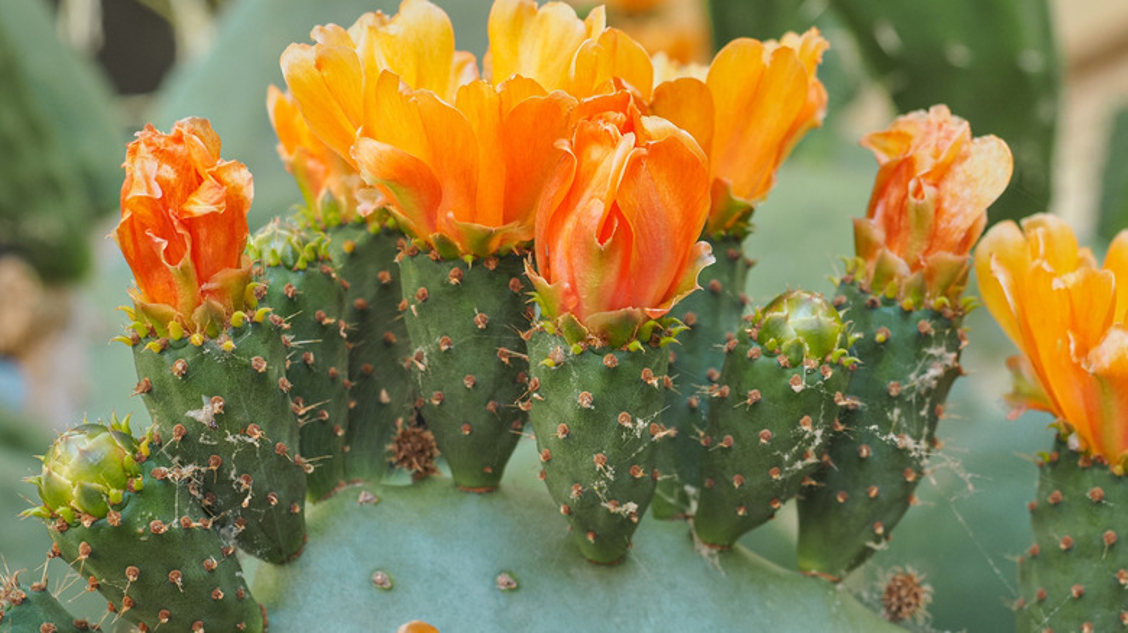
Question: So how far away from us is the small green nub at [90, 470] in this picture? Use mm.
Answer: Looks like 285 mm.

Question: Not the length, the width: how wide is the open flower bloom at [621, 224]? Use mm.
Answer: About 31 mm across.

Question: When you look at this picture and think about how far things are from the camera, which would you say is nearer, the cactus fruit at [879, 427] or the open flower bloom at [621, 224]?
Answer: The open flower bloom, by the look of it.

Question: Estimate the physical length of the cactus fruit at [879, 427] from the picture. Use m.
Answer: close to 0.060 m

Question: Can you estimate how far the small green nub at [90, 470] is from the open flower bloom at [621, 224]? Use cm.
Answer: roughly 10.3 cm

